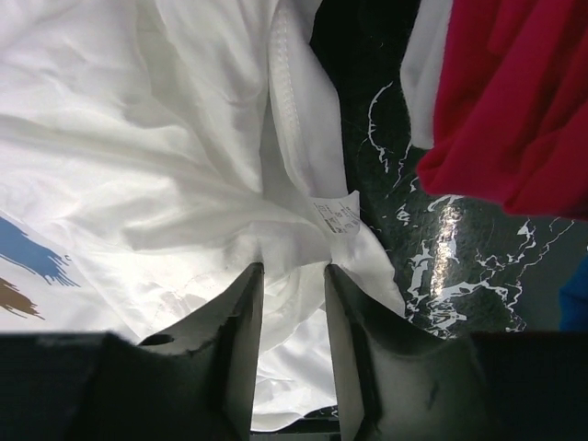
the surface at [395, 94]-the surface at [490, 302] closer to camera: The surface at [395, 94]
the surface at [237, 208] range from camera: 5.9 inches
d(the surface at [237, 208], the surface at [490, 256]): 5.5 inches
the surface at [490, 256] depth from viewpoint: 7.7 inches
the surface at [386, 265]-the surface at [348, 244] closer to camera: The surface at [348, 244]
